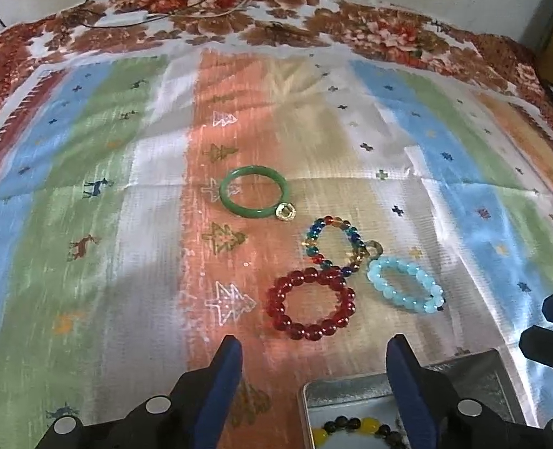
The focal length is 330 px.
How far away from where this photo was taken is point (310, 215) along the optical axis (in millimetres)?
345

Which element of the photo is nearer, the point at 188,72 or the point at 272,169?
the point at 272,169

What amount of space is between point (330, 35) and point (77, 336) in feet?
2.746

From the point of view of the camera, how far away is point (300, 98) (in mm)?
514

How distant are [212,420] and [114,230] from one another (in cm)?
26.8

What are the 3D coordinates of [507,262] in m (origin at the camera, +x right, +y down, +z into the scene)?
(0.284, 0.040, 0.336)

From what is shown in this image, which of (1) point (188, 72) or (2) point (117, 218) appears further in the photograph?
(1) point (188, 72)

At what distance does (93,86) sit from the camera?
50.1 centimetres

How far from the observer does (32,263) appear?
265 mm

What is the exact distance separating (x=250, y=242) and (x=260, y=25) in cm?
67.1

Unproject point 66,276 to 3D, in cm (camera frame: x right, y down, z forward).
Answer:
(-19.6, 4.1, 26.1)

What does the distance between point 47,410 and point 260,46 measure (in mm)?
729

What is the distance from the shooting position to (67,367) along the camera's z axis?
0.672 feet

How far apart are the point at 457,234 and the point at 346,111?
0.861ft

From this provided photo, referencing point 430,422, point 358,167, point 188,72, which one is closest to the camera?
point 430,422

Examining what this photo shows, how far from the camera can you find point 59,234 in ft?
0.951

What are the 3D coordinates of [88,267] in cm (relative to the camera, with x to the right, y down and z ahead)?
(-17.5, 3.4, 27.1)

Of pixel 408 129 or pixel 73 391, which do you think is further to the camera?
pixel 408 129

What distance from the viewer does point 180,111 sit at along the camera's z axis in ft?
1.494

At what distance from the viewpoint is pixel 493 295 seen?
0.977 ft

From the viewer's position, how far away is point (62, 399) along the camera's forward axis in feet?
0.613

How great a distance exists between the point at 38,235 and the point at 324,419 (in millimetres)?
325

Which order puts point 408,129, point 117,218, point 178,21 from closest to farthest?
1. point 117,218
2. point 408,129
3. point 178,21
